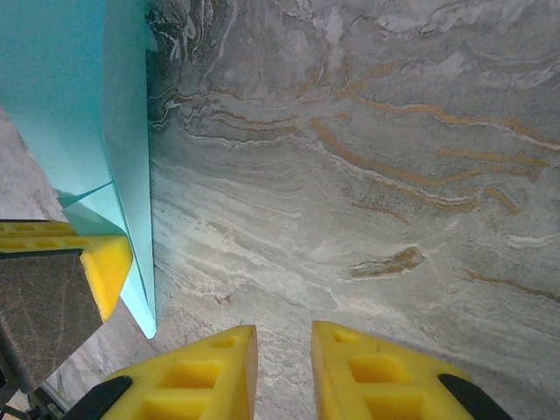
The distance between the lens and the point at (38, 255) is 12.6 cm.
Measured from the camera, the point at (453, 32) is 8.1 cm away.
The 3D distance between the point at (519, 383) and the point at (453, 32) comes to 8.8 cm.
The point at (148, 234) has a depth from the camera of 17.9 cm.
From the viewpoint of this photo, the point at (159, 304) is 19.3 cm away.
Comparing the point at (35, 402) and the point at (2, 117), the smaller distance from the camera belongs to the point at (2, 117).
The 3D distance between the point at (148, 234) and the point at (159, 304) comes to 4.3 cm.
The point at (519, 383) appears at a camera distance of 8.4 cm.
